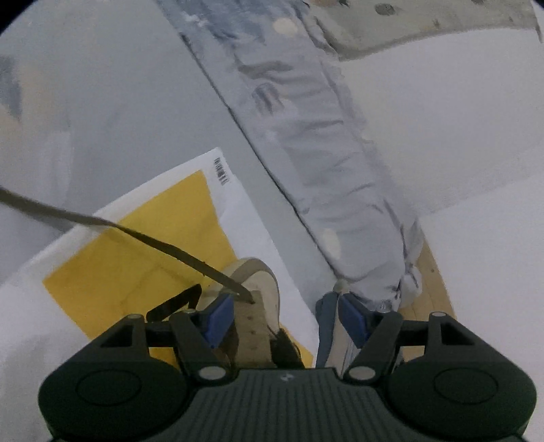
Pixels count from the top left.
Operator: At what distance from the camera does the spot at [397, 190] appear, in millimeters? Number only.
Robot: 1170
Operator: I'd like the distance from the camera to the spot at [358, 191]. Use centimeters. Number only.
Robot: 84.9
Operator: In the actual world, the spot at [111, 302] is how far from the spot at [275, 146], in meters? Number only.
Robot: 0.534
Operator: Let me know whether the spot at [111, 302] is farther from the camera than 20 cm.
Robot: Nope
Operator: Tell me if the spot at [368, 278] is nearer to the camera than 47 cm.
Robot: Nope
